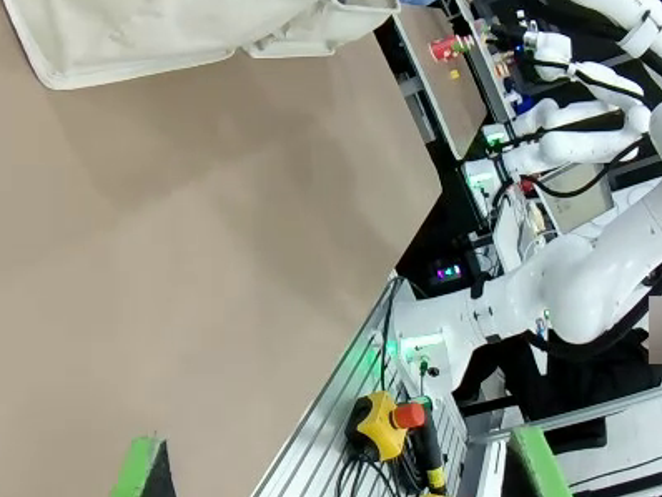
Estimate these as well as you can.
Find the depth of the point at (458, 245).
85.5 in
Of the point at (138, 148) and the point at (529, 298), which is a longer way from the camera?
the point at (529, 298)
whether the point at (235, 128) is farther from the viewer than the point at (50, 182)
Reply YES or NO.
YES
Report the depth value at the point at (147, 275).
15.9 in
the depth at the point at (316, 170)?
27.5 in
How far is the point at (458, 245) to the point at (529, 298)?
45.9 in
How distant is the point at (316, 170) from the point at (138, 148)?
11.5 in
